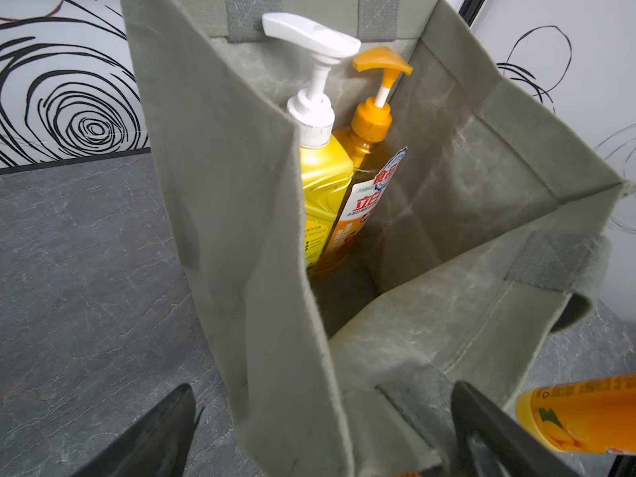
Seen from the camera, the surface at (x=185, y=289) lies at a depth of 34.4 centimetres.
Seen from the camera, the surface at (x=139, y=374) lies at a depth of 28.4 centimetres.
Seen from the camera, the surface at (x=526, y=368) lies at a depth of 10.9 centimetres.
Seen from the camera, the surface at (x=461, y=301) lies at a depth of 14.9 centimetres.
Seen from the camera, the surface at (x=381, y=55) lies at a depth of 20.7 centimetres.
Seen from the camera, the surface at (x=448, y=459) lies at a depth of 8.6 centimetres.
